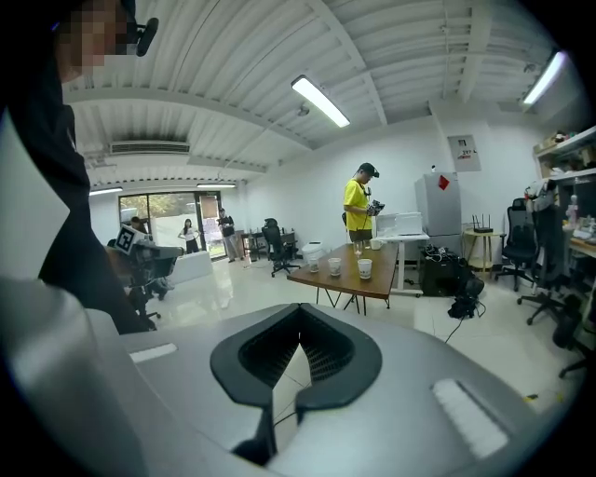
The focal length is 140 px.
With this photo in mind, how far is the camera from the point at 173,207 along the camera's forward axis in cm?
364.8

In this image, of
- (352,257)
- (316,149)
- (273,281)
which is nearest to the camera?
(352,257)

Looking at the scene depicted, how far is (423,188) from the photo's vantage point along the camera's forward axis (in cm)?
152.3

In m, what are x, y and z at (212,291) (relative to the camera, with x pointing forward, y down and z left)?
(2.256, 1.048, 1.634)

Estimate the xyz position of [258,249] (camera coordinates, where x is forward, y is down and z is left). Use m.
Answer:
(4.502, 0.471, 1.391)

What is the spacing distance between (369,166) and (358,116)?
154.8cm

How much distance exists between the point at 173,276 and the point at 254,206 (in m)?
3.338

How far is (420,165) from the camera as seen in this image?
1.793 meters

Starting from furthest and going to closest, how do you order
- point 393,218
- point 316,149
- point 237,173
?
point 237,173, point 316,149, point 393,218

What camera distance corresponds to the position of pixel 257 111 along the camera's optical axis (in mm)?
1763

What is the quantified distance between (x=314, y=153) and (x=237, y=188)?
11.186 feet

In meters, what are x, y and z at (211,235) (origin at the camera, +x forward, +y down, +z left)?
(4.632, 0.008, 3.251)

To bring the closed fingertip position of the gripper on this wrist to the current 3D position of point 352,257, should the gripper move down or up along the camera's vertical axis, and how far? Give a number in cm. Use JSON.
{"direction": "down", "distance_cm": 12.8}

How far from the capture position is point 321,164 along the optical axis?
301.4cm

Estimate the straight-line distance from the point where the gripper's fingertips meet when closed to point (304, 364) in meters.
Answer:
1.235

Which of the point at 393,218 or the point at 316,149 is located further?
the point at 316,149

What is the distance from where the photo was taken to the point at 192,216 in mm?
4145

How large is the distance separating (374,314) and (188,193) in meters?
5.934

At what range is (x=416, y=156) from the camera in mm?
1797

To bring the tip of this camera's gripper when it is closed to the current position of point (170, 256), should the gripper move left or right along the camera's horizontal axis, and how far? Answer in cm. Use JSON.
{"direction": "left", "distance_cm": 32.0}

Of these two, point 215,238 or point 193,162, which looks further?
point 215,238

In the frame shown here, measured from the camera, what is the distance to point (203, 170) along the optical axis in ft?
11.194

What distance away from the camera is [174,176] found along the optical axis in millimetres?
3177

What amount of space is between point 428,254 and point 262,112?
3163mm

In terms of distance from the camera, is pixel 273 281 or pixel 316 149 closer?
pixel 273 281

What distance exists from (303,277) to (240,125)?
2741 millimetres

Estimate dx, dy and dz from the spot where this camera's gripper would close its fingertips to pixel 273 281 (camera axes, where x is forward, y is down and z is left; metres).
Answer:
(2.443, 0.837, 0.507)
